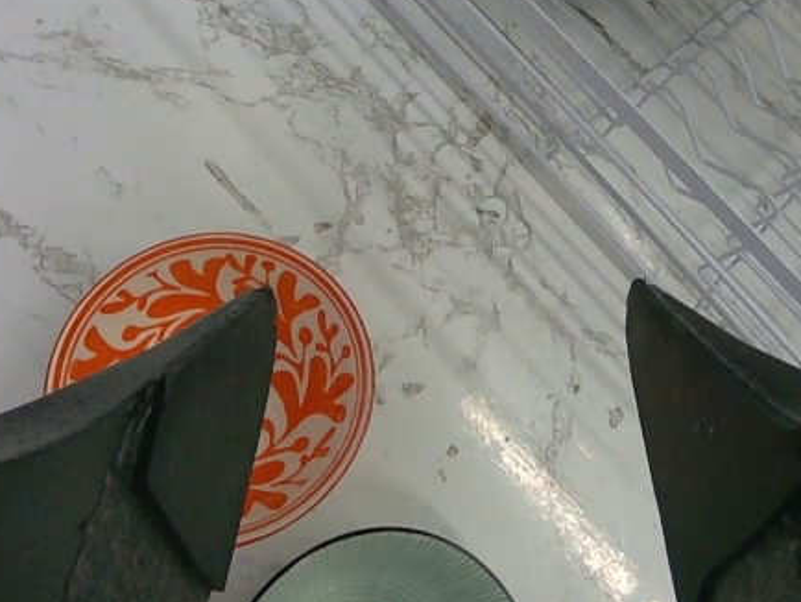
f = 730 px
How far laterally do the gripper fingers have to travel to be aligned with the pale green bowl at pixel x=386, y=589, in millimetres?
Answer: 25 mm to the left
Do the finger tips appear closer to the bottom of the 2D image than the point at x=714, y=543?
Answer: No
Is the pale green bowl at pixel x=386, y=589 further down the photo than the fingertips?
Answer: Yes
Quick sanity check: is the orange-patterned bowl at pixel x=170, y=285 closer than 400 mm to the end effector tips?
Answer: Yes
